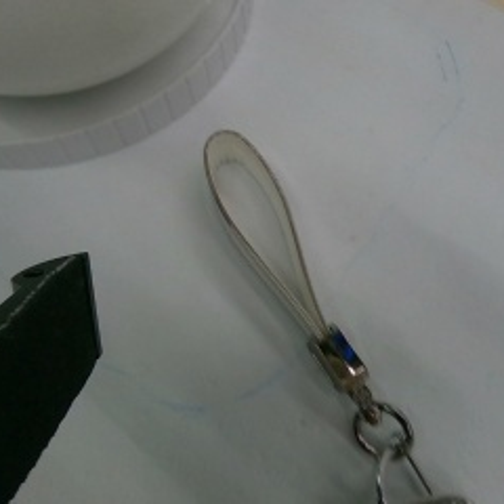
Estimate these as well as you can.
The span of the white strap near (229, 150) from edge to edge is 2.0 cm.
Looking through the camera, the white strap near (229, 150) is about 16.7 cm away.
